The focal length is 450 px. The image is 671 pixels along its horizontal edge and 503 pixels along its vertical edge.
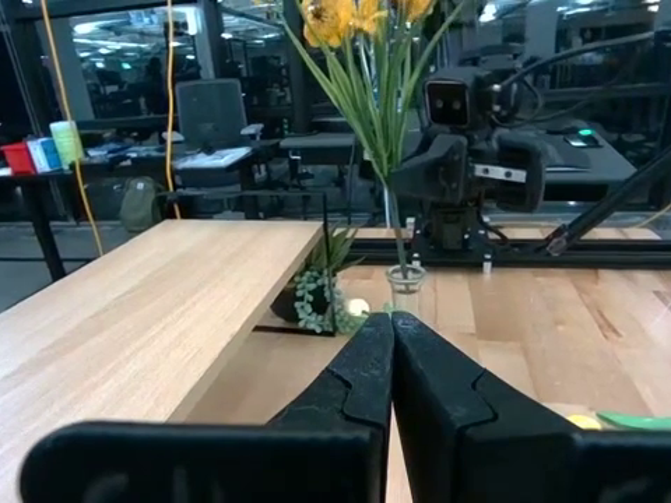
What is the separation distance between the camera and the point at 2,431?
0.711 feet

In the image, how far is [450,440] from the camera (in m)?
0.06

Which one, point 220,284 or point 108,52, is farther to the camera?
point 108,52

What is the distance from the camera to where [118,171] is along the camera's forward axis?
2060 mm

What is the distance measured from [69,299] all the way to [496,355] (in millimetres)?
416

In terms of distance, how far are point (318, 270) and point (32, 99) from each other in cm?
365.4

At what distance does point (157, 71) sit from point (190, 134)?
2.921 feet

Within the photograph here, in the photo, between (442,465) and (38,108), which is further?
(38,108)

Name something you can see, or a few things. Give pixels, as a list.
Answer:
- clear glass vase [403,282]
- yellow flowers [344,21]

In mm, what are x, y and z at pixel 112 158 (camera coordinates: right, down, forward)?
(-1040, -434, 2101)

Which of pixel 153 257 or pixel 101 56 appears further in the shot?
pixel 101 56

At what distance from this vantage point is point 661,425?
0.35 meters

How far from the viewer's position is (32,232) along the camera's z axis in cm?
362.6

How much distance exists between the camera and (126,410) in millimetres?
227

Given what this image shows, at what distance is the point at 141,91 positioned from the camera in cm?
329.7

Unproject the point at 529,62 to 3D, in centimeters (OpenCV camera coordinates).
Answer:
(18.5, -18.1, 43.2)

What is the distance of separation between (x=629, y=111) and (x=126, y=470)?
3.84 meters

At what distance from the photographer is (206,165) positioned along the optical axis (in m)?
1.94
